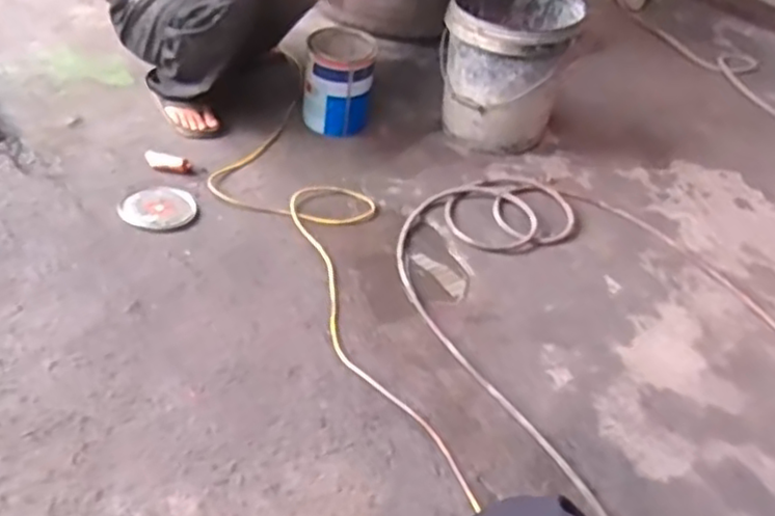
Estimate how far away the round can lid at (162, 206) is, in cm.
144.2
